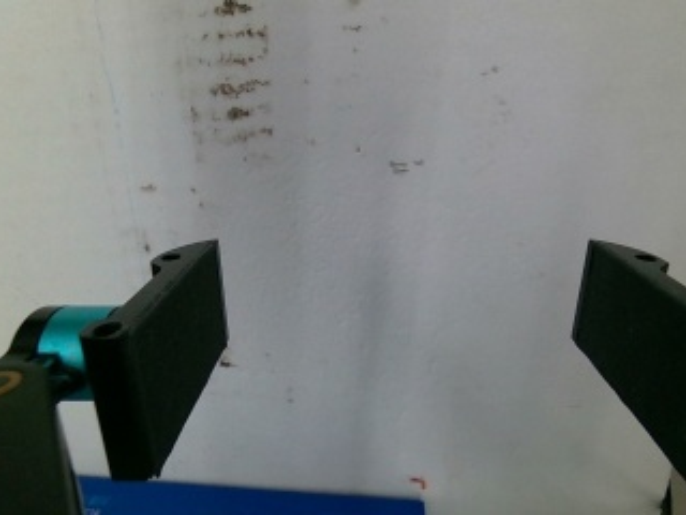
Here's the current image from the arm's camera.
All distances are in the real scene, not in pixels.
Input: Tell me the distance between point <82, 273> and point <50, 172>. No need to be exact.
Output: about 2 inches
Input: Is distance camera to point <52, 187> smaller than 15 inches?
Output: yes
Input: Of point <361, 116> and point <256, 344>, which one is farther from the camera?
Output: point <256, 344>
Input: Find the distance between point <472, 346> and the camera. No need to be exact.
Output: about 10 inches
